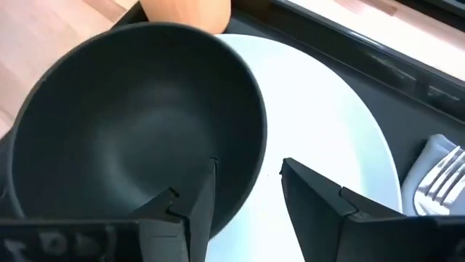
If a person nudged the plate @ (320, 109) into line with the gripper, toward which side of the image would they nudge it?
left
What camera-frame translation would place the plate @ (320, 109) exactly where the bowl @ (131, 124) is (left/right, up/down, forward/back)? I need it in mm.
159 millimetres to the left, 14 millimetres down, 29 millimetres back
